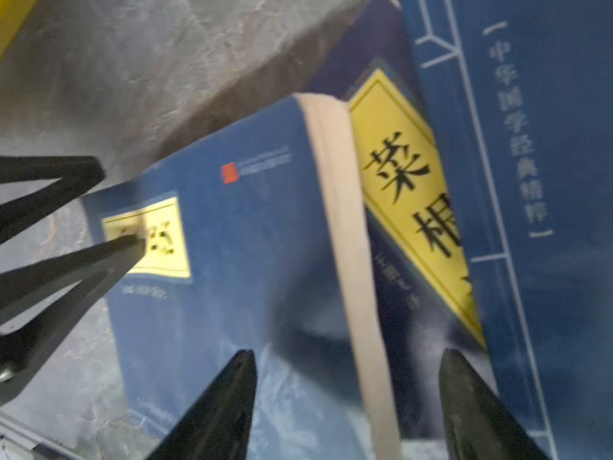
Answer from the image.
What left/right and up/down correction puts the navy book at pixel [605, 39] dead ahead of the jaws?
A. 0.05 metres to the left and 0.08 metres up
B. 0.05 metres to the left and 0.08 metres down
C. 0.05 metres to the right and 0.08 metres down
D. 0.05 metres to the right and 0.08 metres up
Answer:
D.
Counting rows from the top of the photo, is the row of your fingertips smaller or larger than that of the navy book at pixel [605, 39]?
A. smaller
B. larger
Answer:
B.
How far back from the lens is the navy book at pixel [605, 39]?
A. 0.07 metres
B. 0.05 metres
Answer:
A.
